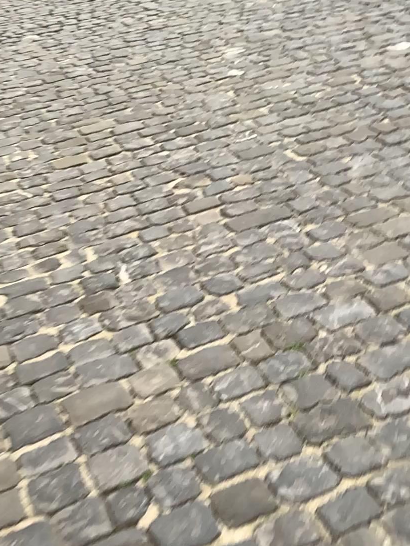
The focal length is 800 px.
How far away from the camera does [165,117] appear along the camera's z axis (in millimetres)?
4304

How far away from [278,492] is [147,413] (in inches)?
18.0

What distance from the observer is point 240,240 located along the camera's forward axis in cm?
289

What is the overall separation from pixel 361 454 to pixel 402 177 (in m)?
1.60

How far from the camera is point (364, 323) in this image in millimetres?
2354

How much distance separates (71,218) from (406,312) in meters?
1.47

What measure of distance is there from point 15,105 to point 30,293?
99.2 inches

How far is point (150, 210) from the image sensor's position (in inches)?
127

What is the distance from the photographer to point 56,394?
88.3 inches

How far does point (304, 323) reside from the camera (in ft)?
7.84

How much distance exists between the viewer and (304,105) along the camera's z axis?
4.17m

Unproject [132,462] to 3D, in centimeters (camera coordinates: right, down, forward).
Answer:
(-18, 46, 196)

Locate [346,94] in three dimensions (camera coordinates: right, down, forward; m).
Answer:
(0.74, -0.94, 4.24)

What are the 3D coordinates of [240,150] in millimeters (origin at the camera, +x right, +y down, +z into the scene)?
(165, -563, 3695)

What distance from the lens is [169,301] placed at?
8.48 ft

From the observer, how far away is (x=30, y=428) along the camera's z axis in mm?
2127
